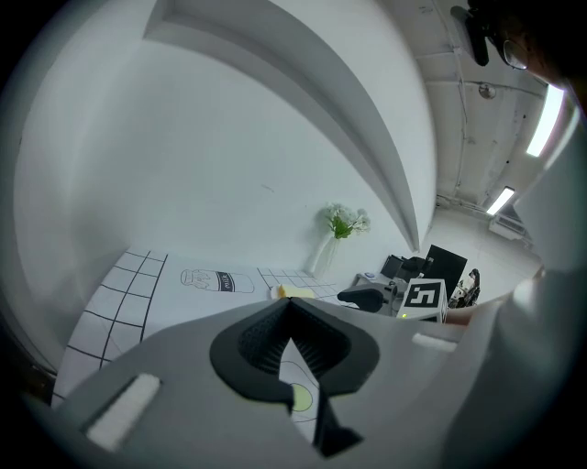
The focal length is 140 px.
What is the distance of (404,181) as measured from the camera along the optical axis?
72.3 centimetres

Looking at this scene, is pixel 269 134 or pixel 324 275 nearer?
pixel 269 134

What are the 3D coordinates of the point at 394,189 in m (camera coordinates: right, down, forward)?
(0.779, -0.328, 0.884)

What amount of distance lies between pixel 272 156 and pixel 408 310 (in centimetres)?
49.7

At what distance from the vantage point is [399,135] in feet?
1.599

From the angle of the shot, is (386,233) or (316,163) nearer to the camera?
(316,163)

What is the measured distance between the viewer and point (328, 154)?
0.512 m

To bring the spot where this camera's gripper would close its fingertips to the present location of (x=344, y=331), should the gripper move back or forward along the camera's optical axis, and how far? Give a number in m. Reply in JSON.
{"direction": "back", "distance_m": 0.049}

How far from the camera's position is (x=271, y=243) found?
51.6 cm

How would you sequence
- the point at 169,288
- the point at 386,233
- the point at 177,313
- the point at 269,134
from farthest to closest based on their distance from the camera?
the point at 386,233 > the point at 269,134 > the point at 169,288 > the point at 177,313

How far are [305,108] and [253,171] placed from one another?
30.1 cm

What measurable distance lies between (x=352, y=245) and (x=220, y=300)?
800 mm

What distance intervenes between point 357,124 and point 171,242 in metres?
0.829

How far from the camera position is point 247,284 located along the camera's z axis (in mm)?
379

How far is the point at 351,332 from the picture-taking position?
0.060 m

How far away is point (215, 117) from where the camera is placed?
0.280 metres

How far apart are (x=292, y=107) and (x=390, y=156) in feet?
1.812

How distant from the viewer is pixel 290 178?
1.525 feet

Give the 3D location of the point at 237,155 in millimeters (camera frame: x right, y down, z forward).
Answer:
(-156, -221, 351)

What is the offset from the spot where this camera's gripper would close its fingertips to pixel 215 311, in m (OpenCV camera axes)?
(-0.163, 0.109, 0.130)

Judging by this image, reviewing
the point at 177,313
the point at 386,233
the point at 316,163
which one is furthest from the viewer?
the point at 386,233

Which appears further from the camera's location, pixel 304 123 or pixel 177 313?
pixel 304 123

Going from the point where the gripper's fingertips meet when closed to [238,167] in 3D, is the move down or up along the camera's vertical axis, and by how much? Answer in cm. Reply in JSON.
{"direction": "up", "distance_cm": 24.3}

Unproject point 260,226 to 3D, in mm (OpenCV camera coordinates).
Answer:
(-110, -20, 469)

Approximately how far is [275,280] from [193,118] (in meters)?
0.550

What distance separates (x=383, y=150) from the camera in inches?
22.29

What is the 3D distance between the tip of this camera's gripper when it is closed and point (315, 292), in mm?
427
